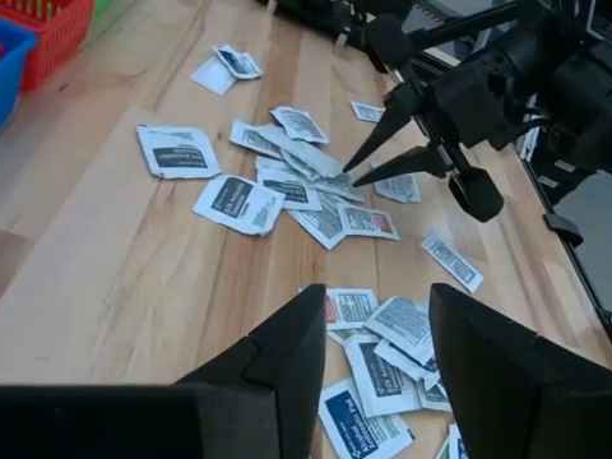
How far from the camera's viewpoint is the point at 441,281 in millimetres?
350

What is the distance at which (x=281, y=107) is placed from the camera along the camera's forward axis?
16.60 inches

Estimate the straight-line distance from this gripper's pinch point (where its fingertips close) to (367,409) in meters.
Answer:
0.16

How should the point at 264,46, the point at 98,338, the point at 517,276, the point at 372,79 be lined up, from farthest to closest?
the point at 372,79 > the point at 264,46 > the point at 517,276 > the point at 98,338

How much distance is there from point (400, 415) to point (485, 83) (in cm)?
23.0

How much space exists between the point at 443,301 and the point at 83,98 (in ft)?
1.08

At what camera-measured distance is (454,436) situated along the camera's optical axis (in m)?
0.26

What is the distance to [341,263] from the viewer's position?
0.32 m

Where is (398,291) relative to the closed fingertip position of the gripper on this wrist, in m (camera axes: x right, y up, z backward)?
(0.054, -0.029, -0.214)

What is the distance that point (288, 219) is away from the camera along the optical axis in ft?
1.07

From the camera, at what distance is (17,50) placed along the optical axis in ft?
0.82

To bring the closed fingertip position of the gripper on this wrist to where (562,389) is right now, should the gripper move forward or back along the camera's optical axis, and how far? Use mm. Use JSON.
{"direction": "back", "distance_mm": 55}

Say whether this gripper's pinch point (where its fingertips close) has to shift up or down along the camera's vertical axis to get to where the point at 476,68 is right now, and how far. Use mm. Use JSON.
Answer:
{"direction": "up", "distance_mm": 136}

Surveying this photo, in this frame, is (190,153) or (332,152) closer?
(190,153)

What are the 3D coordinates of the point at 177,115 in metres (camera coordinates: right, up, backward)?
(-0.106, 0.096, -0.357)

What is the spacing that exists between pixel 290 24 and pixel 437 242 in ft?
1.25

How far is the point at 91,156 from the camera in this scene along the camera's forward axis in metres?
0.29

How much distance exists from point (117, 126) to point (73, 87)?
49mm

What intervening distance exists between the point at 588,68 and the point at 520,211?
0.25 metres

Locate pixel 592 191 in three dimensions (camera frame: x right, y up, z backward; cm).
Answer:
(208.6, 27.5, -281.7)

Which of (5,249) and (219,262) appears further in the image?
(219,262)

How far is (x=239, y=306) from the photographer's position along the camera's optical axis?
0.26m

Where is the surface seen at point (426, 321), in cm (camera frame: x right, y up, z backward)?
(8.6, -6.6, -28.8)

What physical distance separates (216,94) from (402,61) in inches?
6.99

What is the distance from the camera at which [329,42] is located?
1.930ft

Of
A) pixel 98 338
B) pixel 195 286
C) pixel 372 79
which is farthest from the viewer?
pixel 372 79

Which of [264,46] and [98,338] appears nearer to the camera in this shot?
[98,338]
